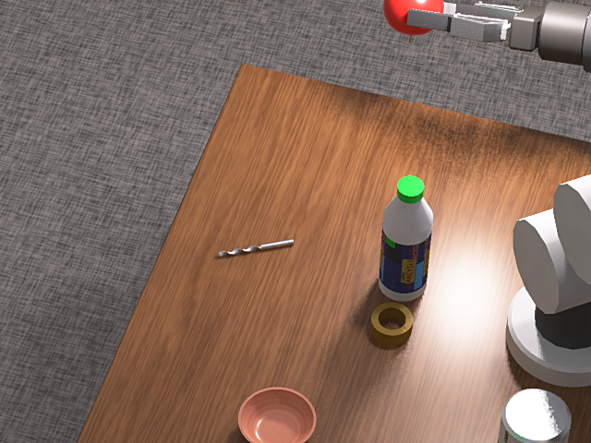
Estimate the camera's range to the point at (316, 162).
Its depth is about 2.8 metres.

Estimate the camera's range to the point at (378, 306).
Its depth is about 2.6 metres.

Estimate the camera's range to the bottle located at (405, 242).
Its depth is about 2.6 metres.

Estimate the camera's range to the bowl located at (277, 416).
Its depth is about 2.5 metres.

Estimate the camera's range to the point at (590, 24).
Its depth is about 2.6 metres.

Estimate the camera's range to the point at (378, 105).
Its depth is about 2.8 metres.

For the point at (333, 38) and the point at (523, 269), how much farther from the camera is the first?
Depth difference is 1.3 metres.

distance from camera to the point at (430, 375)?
The camera is 2.6 metres from the point at (430, 375).

